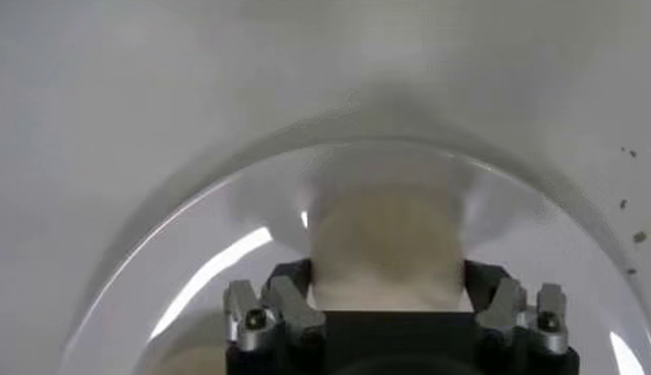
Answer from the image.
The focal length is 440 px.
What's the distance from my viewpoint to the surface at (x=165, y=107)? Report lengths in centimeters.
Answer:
25.7
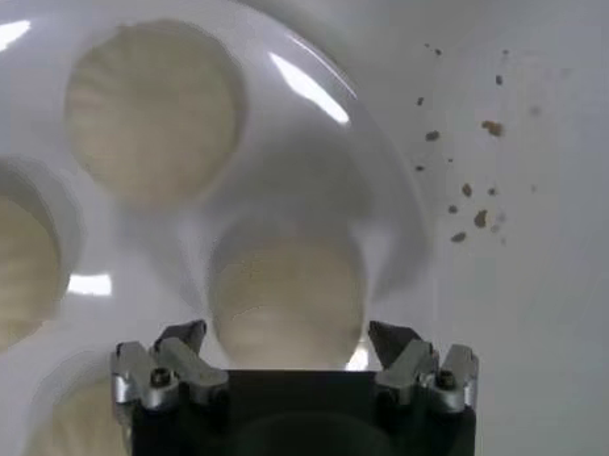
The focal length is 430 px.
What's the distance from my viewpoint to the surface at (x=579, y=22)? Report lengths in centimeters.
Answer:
28.4
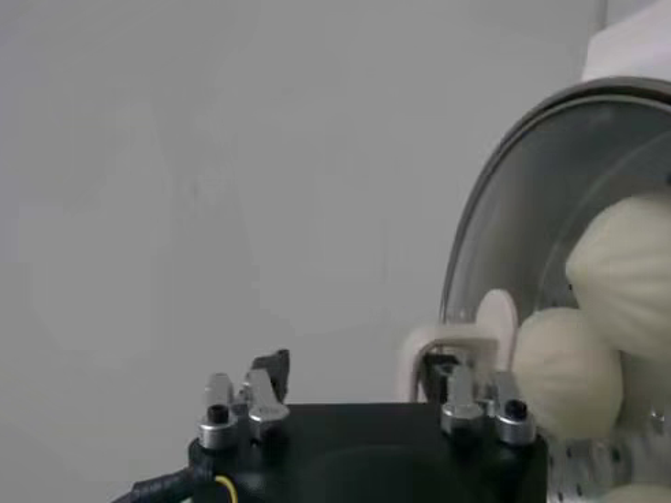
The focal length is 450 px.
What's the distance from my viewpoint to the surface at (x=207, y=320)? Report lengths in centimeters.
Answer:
51.3
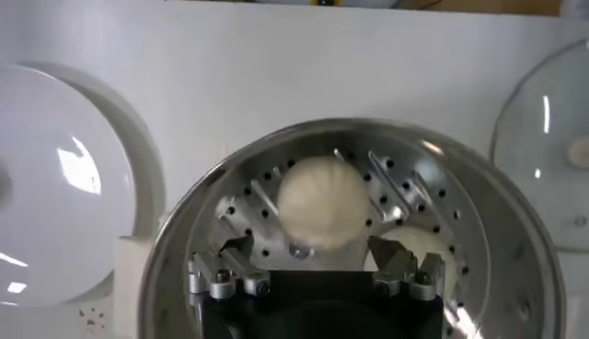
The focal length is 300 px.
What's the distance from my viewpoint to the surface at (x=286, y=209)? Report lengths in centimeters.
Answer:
23.3
